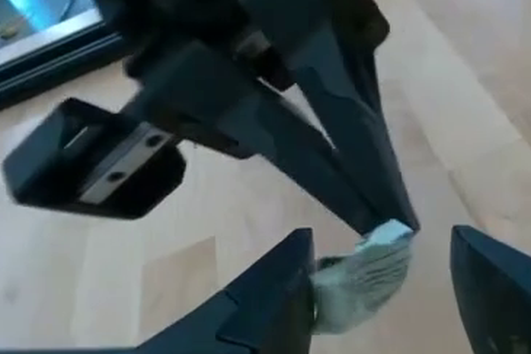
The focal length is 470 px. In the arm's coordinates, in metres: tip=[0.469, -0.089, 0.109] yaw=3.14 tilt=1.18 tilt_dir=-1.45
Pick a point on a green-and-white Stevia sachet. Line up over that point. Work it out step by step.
Green-and-white Stevia sachet: pixel (360, 278)
Where the gripper would land: (378, 242)
Offset right in the image ≈ -0.005 m
Offset up in the image ≈ -0.010 m
Image right, in the arm's axes = (cos(yaw), sin(yaw)) = (cos(3.14), sin(3.14)) = (-1.000, 0.002)
Image up, in the arm's axes = (-sin(yaw), cos(yaw)) = (-0.002, -1.000)
Move = offset right × image right + offset up × image up = -0.005 × (-1.000, 0.002) + (-0.010) × (-0.002, -1.000) = (0.005, 0.010) m
Target = tip + move = (0.469, -0.089) + (0.005, 0.010) = (0.474, -0.079) m
Distance to move = √(0.005² + 0.010²) = 0.011 m
Lined up to begin with (within 0.02 m)? 0.011 < 0.02, so yes
